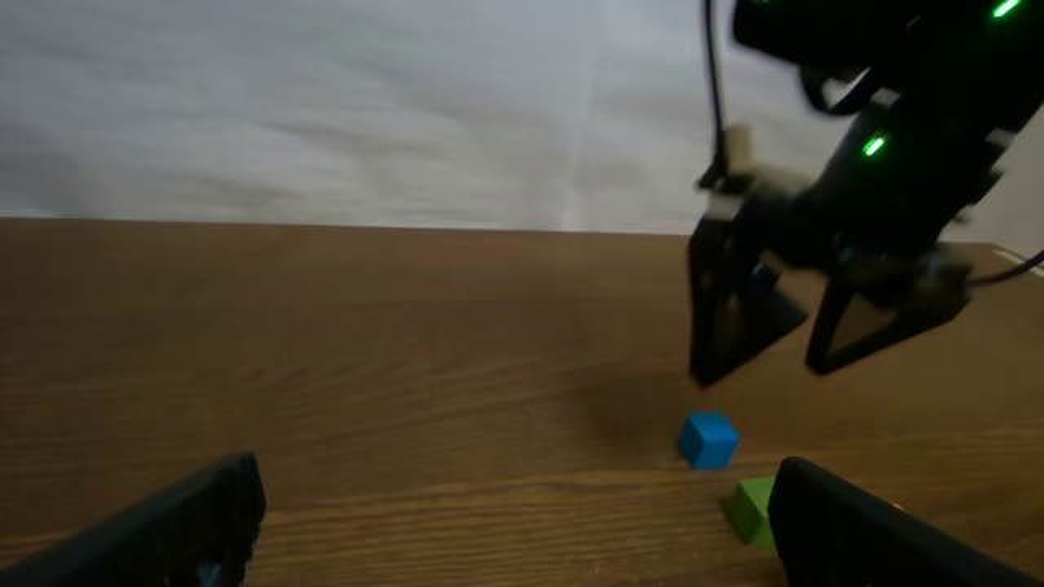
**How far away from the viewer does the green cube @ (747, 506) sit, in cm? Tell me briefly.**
The distance from the camera to the green cube @ (747, 506) is 30.7 centimeters.

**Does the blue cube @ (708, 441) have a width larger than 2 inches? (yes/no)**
No.

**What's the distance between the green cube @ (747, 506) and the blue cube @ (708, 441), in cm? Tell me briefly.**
The estimated distance from the blue cube @ (708, 441) to the green cube @ (747, 506) is 4.7 centimeters.

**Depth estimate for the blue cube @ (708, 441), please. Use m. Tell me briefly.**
The blue cube @ (708, 441) has a depth from the camera of 0.344 meters.

